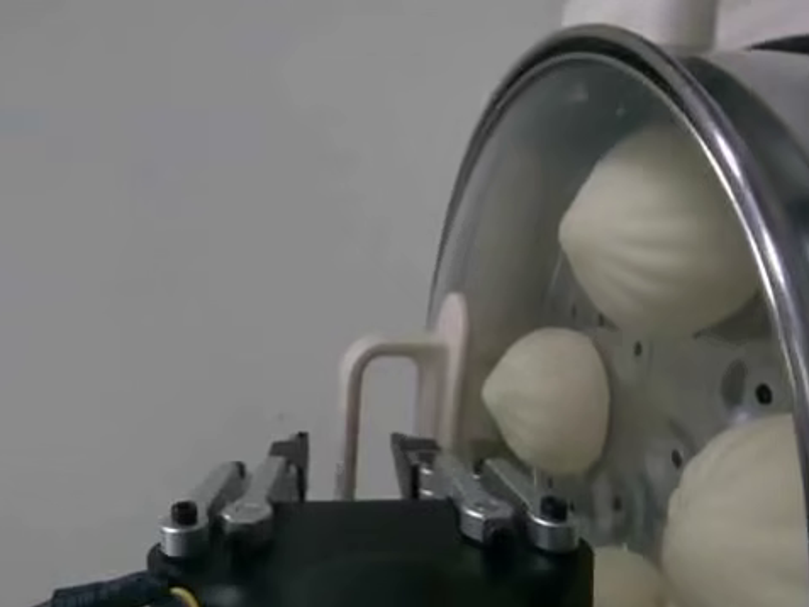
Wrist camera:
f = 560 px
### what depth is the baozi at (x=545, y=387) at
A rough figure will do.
About 28cm.

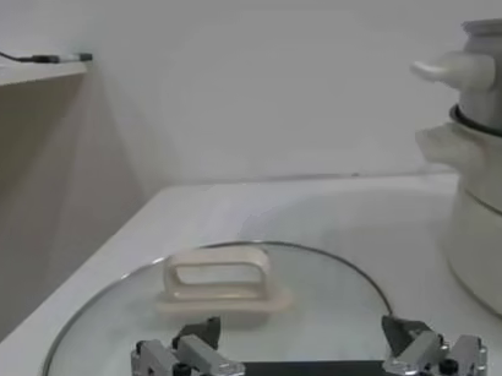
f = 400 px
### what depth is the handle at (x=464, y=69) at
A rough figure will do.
About 28cm.

